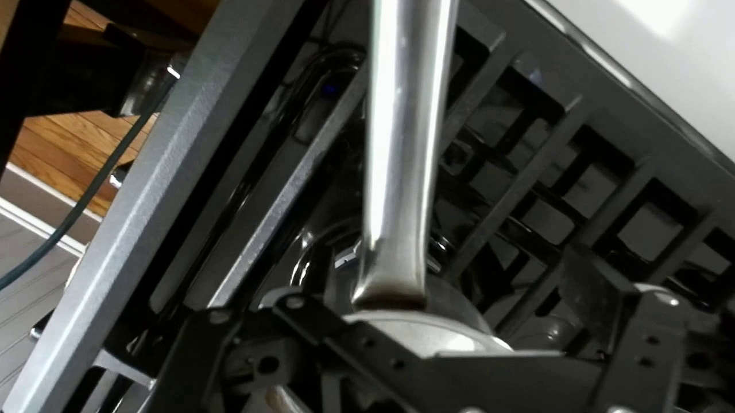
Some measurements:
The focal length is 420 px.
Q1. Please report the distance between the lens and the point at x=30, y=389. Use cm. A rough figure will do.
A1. Roughly 27 cm.

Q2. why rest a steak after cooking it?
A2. So the juices stay in the meat

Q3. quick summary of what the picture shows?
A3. A close-up wrist view of black gripper linkages around a shiny metal handle-like bar, over a dark slatted frame with a wood floor off to the side.

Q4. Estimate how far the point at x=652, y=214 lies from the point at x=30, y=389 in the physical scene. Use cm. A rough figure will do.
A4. Roughly 42 cm.

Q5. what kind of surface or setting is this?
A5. It's a dark rack or frame with slatted grating, indoors near a wood floor.

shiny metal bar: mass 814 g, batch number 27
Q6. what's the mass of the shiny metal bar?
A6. 814 g

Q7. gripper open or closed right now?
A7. Looks open

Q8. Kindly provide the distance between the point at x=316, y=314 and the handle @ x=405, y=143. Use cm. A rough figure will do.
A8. Roughly 7 cm.

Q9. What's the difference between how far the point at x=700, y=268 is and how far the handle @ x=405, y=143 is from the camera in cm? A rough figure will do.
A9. The point at x=700, y=268 sits 13 cm further back.

